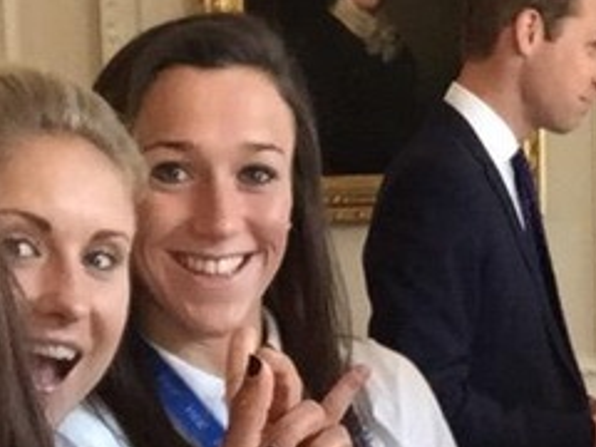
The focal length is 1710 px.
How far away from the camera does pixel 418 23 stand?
4.65 meters

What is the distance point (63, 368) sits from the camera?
201 centimetres

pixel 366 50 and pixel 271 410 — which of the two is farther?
pixel 366 50

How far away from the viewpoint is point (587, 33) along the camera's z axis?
3.55 meters

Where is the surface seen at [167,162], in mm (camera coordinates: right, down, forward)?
(-175, -81, 2306)

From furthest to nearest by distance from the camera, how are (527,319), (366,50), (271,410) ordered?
(366,50)
(527,319)
(271,410)

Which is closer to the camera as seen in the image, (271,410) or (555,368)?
(271,410)

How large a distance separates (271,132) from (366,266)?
37.0 inches

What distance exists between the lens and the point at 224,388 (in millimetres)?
2193

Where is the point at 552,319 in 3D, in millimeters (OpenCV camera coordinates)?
(494, 186, 3318)

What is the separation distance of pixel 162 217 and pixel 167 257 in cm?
6

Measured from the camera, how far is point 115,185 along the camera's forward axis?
2065 mm

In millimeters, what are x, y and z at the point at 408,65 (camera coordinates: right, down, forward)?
(298, -424, 4666)

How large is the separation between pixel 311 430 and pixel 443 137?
145 centimetres

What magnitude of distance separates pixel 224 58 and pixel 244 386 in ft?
1.96

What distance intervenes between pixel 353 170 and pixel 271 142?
2.37m

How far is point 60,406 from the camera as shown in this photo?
2002 mm

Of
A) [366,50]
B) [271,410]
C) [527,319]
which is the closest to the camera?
[271,410]

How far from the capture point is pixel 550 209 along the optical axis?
461cm

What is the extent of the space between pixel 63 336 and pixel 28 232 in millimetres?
129

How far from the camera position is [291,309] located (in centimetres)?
243

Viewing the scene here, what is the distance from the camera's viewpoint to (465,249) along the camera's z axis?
313 centimetres
